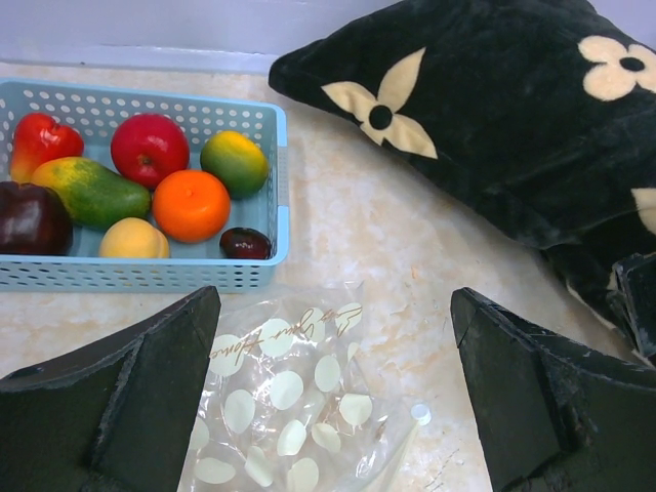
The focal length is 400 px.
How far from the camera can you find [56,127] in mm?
416

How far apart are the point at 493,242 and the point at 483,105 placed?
187mm

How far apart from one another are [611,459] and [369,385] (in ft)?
1.142

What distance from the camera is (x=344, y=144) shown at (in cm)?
56.3

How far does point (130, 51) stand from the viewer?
571mm

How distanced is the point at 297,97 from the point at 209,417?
43.1cm

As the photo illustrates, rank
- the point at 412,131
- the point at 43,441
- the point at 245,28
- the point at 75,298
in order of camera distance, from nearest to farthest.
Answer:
the point at 43,441
the point at 75,298
the point at 412,131
the point at 245,28

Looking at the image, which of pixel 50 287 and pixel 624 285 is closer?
pixel 624 285

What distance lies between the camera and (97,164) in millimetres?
396

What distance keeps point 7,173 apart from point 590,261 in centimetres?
61.3

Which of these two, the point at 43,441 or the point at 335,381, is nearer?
the point at 43,441

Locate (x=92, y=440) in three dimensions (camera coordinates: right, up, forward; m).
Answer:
(-0.045, -0.036, 0.073)

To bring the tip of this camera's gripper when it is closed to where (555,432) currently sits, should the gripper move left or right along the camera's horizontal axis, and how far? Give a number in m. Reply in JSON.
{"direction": "right", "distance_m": 0.043}

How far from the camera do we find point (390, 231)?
499mm

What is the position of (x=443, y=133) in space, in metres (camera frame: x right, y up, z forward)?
(0.119, 0.122, 0.432)

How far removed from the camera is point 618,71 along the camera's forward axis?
0.387m

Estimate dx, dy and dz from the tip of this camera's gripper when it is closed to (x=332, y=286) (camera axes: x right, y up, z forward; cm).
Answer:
(-0.2, -2.5, 29.6)

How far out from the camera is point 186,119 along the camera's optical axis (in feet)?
1.498

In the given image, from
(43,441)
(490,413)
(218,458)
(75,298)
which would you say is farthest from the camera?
(75,298)

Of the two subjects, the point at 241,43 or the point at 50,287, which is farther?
the point at 241,43

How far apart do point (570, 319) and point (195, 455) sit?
44.2 centimetres

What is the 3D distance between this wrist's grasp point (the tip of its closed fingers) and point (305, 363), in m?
0.188

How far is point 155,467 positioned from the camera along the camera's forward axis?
99 mm

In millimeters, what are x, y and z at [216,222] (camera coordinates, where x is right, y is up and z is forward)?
(-121, 25, 414)

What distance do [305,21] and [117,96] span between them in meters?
0.305

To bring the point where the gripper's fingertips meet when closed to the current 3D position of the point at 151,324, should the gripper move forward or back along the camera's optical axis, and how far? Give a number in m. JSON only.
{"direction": "back", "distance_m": 0.042}

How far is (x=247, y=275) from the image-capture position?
374 mm
